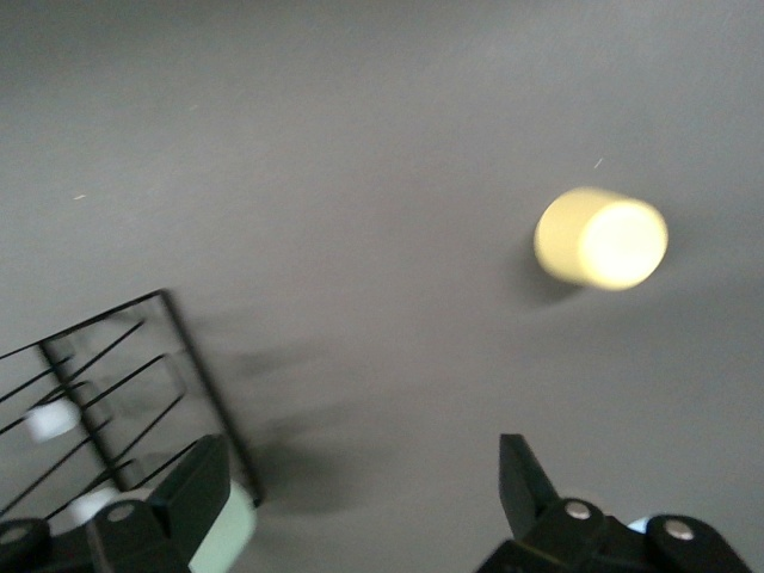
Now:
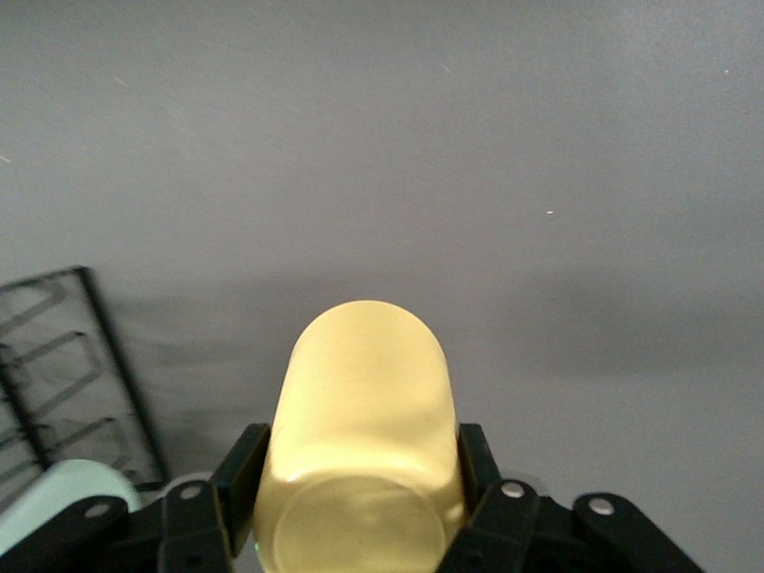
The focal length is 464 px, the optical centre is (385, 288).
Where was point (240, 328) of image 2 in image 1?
[323, 324]
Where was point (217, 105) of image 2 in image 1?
[285, 115]
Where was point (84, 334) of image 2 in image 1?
[167, 357]
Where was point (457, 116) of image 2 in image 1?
[504, 92]
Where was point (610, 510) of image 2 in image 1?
on the gripper
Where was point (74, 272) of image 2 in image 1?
[156, 295]
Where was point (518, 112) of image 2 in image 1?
[557, 81]
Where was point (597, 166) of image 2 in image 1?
[633, 117]
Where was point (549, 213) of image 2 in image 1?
[598, 164]
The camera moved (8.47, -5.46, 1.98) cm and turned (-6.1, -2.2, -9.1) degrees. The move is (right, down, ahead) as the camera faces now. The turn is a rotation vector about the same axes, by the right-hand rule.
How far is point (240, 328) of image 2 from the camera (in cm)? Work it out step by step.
In image 1: (323, 324)
Lens distortion: small
Corrected for the turn = (323, 324) rotated by (6.1, 2.2, 9.1) degrees = (340, 266)
Shift in x = 340 - 240 = 100 px
Pixels from centre = 340 - 385 = -45 px
Depth = (focal length · move right - pixels from centre · move ahead) / shift = (464 · 8.47 - (-45) · 1.98) / 100 = (3930.08 - (-89.1)) / 100 = 4019.18 / 100 = 40.2 cm
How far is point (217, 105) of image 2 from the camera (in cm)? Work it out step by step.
In image 1: (285, 115)
Lens distortion: small
Corrected for the turn = (285, 115) rotated by (6.1, 2.2, 9.1) degrees = (333, 45)
Shift in x = 333 - 217 = 116 px
Pixels from centre = 333 - 385 = -52 px
Depth = (focal length · move right - pixels from centre · move ahead) / shift = (464 · 8.47 - (-52) · 1.98) / 116 = (3930.08 - (-102.96)) / 116 = 4033.04 / 116 = 34.8 cm
